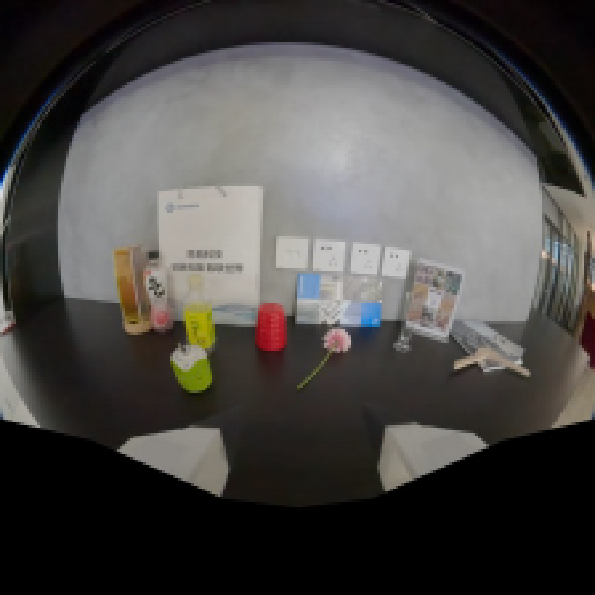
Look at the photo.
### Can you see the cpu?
no

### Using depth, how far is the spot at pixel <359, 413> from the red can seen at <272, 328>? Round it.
Around 25 centimetres.

